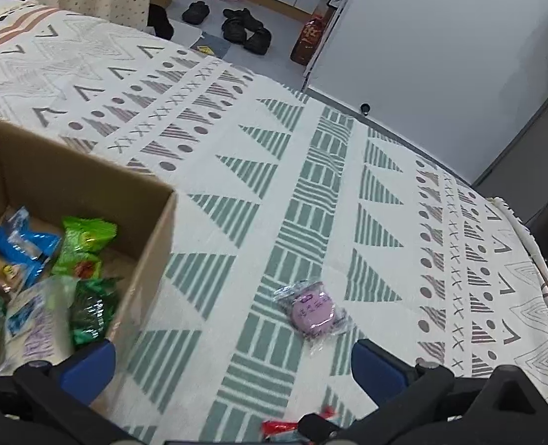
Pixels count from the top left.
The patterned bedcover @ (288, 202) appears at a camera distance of 15.7in.
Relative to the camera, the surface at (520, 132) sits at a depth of 51.2in.
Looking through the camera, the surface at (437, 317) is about 14.7in away.
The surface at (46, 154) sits 8.0in from the camera.
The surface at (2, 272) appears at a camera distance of 7.5in.
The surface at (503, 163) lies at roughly 54.6in from the camera.
